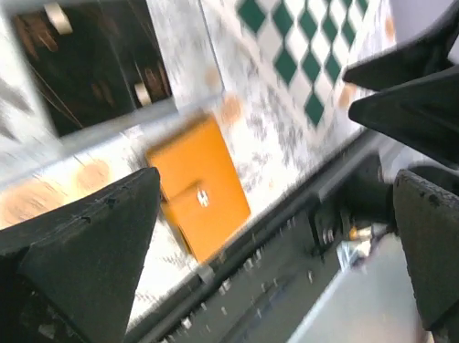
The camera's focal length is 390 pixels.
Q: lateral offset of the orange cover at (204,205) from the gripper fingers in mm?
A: Left: 59 mm
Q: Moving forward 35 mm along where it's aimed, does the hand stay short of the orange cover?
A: Yes
